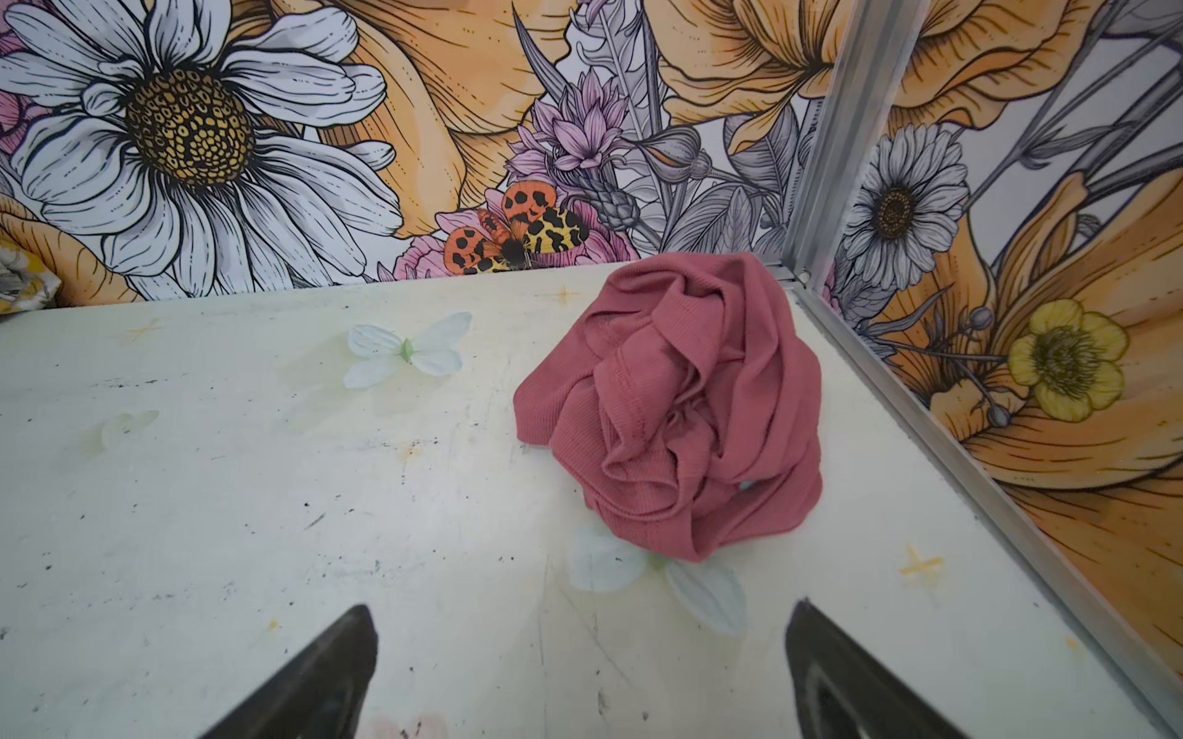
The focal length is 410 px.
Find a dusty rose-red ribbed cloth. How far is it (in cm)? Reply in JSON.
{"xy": [678, 410], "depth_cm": 20.4}
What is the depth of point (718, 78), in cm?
35.9
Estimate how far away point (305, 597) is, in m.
0.200
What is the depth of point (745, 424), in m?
0.188
